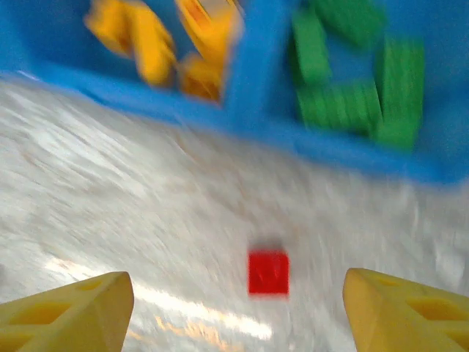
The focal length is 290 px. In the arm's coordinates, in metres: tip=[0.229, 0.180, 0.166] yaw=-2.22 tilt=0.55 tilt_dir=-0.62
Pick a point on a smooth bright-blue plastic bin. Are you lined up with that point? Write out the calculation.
Smooth bright-blue plastic bin: at (47, 47)
Where the gripper would land: (241, 236)
Gap right in the picture ≈ -0.129 m
Gap up in the picture ≈ 0.135 m
Picture right, in the arm's axes = (cos(yaw), sin(yaw)) = (cos(-2.22), sin(-2.22)) = (-0.605, -0.797)
Picture up, in the arm's axes = (-sin(yaw), cos(yaw)) = (0.797, -0.605)
Move = gap right × picture right + gap up × picture up = -0.129 × (-0.605, -0.797) + 0.135 × (0.797, -0.605) = (0.186, 0.021) m
Goal = tip + move = (0.229, 0.180) + (0.186, 0.021) = (0.415, 0.201) m
Length of the move = √(0.186² + 0.021²) = 0.187 m
Lined up (within 0.02 m)? 0.187 ≥ 0.02, so no
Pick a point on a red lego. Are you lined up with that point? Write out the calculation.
Red lego: at (267, 267)
Where the gripper would land: (241, 236)
Gap right in the picture ≈ 0.020 m
Gap up in the picture ≈ -0.021 m
Picture right, in the arm's axes = (cos(yaw), sin(yaw)) = (cos(-2.22), sin(-2.22)) = (-0.605, -0.797)
Picture up, in the arm's axes = (-sin(yaw), cos(yaw)) = (0.797, -0.605)
Move = gap right × picture right + gap up × picture up = 0.020 × (-0.605, -0.797) + (-0.021) × (0.797, -0.605) = (-0.029, -0.003) m
Goal = tip + move = (0.229, 0.180) + (-0.029, -0.003) = (0.200, 0.177) m
Length of the move = √((-0.029)² + (-0.003)²) = 0.029 m
Lined up (within 0.02 m)? 0.029 ≥ 0.02, so no
